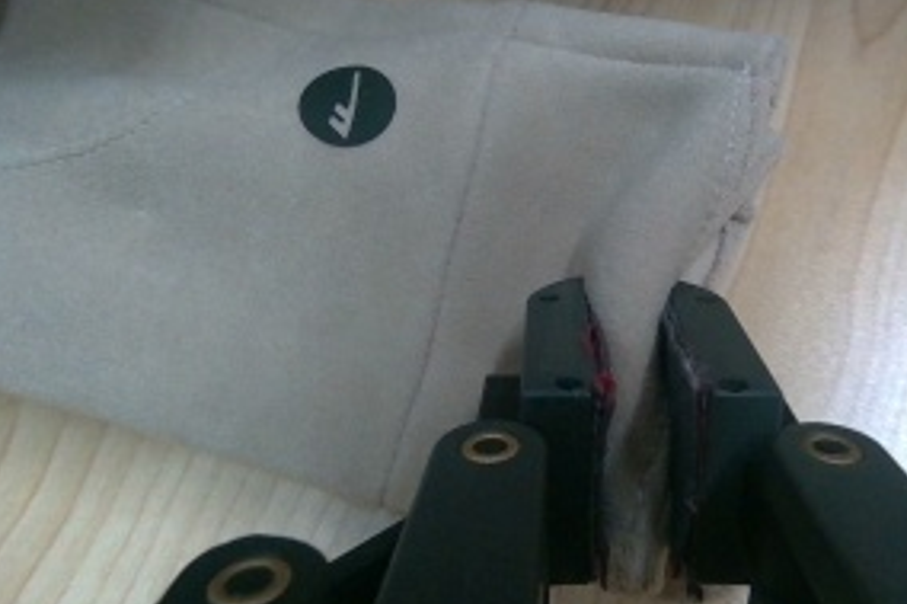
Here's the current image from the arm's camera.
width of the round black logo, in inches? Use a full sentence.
Width-wise, the round black logo comes in at 0.8 inches.
